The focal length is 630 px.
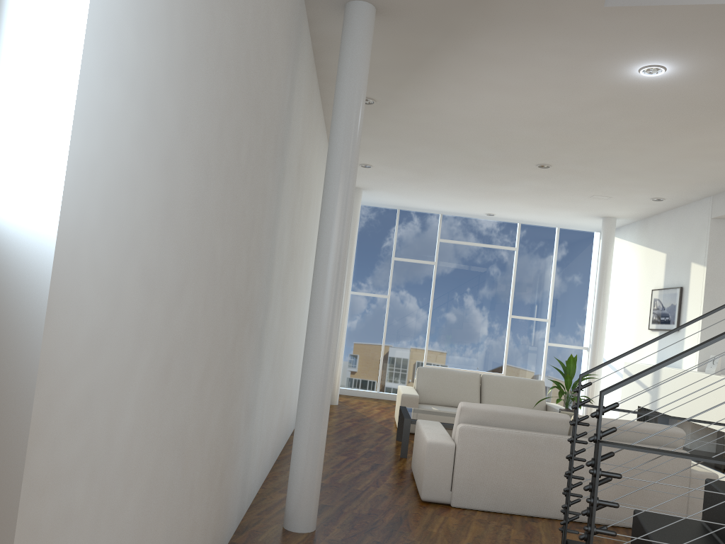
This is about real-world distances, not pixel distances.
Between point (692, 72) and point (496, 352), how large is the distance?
5.11 meters

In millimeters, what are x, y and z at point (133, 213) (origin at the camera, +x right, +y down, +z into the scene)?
(-406, -133, 1112)

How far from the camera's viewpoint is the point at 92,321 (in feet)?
3.25

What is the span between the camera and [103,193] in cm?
98

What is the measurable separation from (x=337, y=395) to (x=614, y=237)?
3532 millimetres

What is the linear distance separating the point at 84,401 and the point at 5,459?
17 centimetres

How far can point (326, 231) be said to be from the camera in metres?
2.82

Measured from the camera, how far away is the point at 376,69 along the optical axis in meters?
3.63

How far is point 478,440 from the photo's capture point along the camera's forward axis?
135 inches

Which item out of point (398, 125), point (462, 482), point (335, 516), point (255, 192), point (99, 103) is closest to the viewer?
point (99, 103)

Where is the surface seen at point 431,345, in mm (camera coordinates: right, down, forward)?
(873, 719, 7936)

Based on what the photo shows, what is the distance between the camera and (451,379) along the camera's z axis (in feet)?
20.2

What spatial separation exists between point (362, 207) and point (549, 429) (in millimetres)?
4968

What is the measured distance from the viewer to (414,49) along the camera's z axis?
332cm

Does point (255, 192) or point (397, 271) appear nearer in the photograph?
point (255, 192)

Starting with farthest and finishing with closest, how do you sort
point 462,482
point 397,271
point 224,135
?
1. point 397,271
2. point 462,482
3. point 224,135

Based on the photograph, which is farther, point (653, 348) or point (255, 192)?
point (653, 348)

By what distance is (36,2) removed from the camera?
0.86 metres

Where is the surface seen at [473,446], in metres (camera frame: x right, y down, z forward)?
(0.60, 0.86, 3.42)

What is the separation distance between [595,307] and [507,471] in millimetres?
4065

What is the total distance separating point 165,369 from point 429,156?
4.27m

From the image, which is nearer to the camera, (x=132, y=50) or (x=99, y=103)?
(x=99, y=103)

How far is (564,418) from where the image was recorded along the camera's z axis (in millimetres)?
3491
